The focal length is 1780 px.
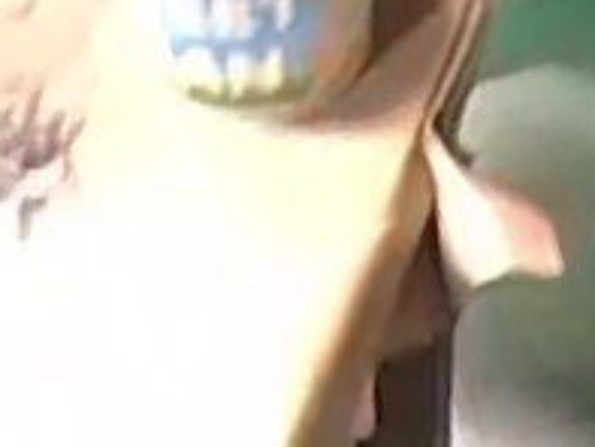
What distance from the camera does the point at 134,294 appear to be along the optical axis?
558 mm

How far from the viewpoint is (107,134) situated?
566 millimetres

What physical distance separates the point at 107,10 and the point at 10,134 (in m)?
0.064

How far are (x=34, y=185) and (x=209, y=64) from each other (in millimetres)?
66

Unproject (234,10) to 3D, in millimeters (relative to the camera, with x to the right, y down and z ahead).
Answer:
(-19, -62, 522)

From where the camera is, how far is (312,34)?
543 millimetres

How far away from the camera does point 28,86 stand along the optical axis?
58.3 centimetres

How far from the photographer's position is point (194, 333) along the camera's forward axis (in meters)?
0.565

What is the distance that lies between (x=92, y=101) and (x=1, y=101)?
0.031m

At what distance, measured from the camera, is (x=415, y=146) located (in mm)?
562

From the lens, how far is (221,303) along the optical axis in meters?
0.568

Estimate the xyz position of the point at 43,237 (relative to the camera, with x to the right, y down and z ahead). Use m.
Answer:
(-0.078, 0.004, 0.551)

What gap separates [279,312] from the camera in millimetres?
568

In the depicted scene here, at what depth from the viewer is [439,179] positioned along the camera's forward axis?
0.545 m

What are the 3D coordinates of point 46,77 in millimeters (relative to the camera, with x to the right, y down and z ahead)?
(-83, -48, 588)
